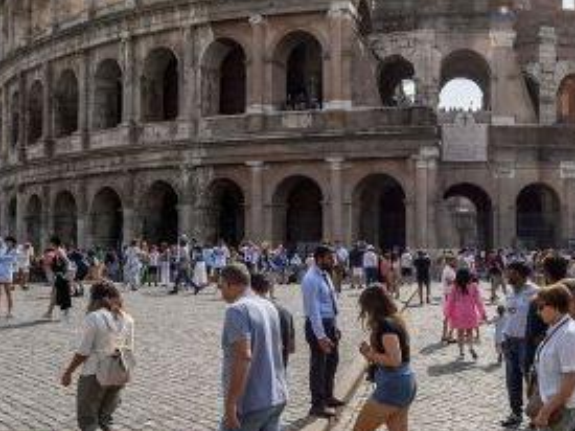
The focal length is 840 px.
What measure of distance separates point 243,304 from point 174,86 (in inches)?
1124

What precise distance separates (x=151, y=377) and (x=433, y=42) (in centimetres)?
2189

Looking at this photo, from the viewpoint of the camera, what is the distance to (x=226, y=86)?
104 feet

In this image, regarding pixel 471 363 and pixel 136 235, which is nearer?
pixel 471 363

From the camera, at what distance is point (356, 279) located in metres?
23.4

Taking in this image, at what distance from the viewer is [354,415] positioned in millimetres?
8315

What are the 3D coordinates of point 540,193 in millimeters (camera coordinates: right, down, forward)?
(9584, -780, 30891)

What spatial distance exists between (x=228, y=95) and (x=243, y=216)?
468 cm

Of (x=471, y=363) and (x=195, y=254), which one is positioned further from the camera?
(x=195, y=254)

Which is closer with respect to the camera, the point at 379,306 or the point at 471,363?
the point at 379,306

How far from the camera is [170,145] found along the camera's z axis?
2928 cm

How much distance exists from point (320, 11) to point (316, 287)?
2009cm

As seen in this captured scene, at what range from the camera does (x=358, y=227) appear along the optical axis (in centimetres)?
2856

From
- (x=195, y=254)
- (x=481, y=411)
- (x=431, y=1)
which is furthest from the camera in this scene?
(x=431, y=1)

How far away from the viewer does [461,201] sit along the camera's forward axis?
32.6 m

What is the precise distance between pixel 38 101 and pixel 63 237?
6490mm

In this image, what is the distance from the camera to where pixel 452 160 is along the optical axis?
91.7 feet

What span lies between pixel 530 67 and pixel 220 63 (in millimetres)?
11606

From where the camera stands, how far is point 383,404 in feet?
17.9

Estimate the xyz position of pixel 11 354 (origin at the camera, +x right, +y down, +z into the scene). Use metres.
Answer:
(-3.55, 1.78, 12.21)

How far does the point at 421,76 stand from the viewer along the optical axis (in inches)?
1163

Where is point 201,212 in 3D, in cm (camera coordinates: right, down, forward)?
(-271, -16, 2861)

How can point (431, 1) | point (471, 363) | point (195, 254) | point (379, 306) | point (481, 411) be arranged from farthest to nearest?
point (431, 1) → point (195, 254) → point (471, 363) → point (481, 411) → point (379, 306)
